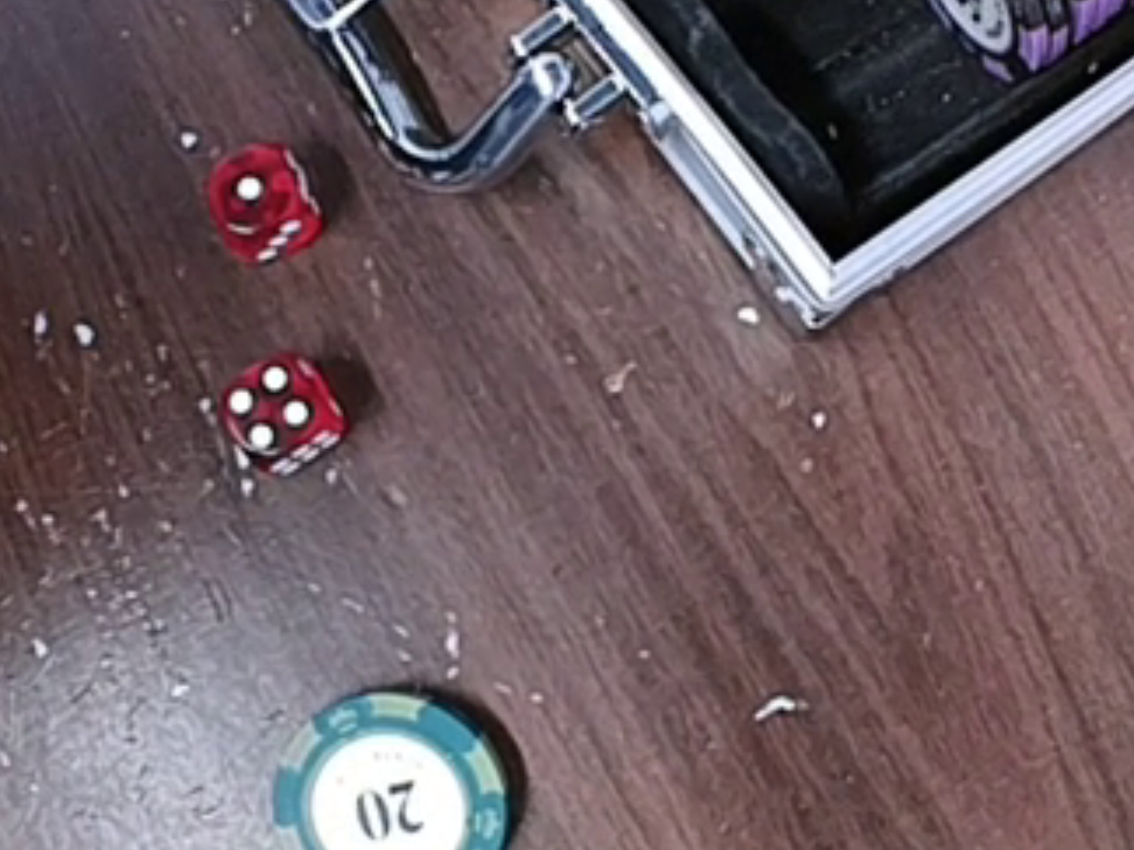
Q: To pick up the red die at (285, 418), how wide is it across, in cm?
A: 1.8 centimetres.
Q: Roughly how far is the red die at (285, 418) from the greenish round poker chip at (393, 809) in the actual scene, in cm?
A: 6.7 centimetres.
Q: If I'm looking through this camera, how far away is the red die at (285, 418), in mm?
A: 192 millimetres.
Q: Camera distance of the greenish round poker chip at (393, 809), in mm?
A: 188 millimetres.
